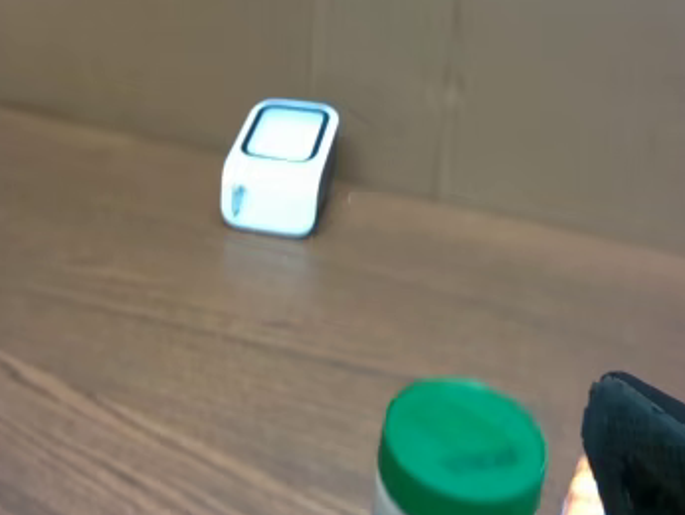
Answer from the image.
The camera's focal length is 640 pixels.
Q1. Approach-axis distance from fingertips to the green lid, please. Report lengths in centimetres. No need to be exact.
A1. 12 centimeters.

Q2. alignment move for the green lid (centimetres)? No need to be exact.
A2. 7 centimeters right and 14 centimeters down in the end effector's frame.

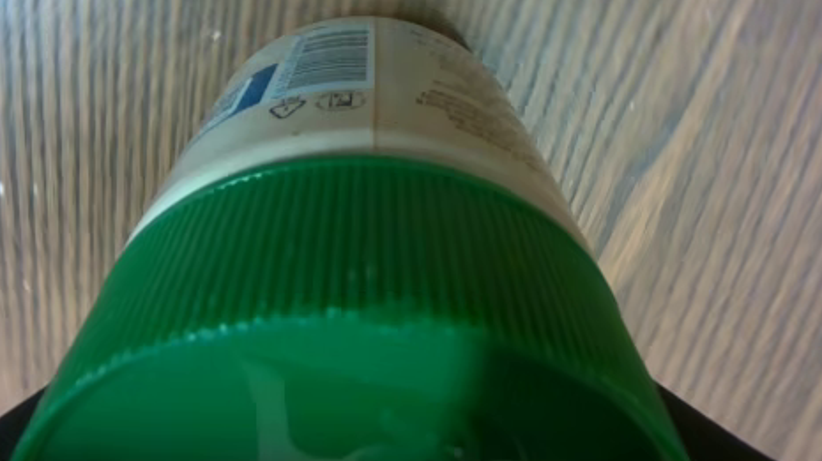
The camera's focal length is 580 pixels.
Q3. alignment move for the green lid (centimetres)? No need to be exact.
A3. 0 centimeters left and 4 centimeters up in the end effector's frame.

